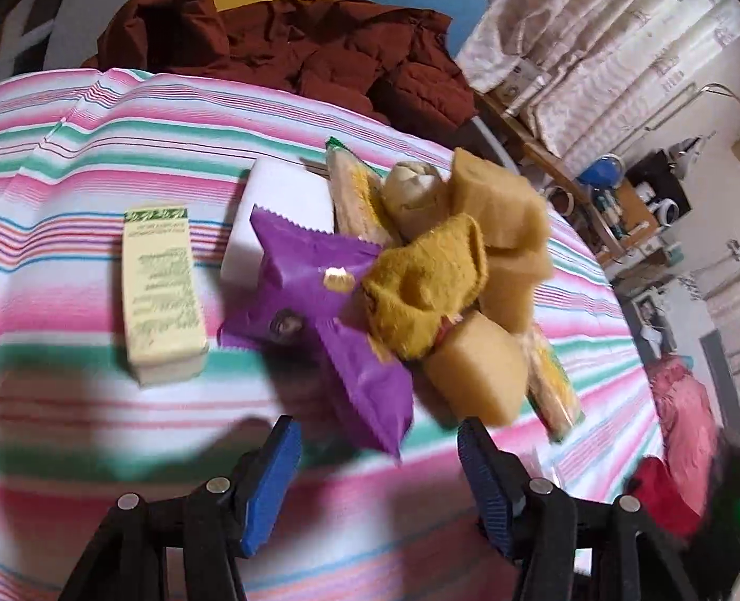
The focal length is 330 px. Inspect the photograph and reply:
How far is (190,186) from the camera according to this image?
6.61 inches

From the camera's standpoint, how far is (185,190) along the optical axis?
0.16 meters

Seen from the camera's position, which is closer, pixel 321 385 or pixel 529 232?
pixel 321 385

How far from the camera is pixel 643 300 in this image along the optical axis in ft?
6.39

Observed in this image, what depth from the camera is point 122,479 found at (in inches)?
3.18

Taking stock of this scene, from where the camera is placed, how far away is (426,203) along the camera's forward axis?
188 mm

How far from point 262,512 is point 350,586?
7.7cm

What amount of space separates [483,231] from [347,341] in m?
0.11

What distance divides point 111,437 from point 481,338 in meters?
0.18

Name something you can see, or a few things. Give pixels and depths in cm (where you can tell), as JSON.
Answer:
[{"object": "mustard sock", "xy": [428, 283], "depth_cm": 15.3}, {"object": "striped table", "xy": [69, 230]}, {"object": "maroon jacket", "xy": [307, 45]}, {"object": "white box", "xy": [286, 214]}, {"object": "pale green box", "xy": [161, 288], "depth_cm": 10.1}]

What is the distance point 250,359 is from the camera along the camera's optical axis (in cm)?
13.6

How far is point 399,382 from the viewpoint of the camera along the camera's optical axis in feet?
0.40

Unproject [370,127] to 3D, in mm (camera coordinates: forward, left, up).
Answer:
(325, 0, 194)

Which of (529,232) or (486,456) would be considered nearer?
(486,456)

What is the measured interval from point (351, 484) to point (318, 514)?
0.070ft

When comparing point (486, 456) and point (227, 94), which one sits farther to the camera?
point (227, 94)

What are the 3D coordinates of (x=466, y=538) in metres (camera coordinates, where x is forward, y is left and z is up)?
(0.135, -0.053, -0.128)

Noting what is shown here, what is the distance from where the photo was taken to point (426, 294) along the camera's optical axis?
155mm
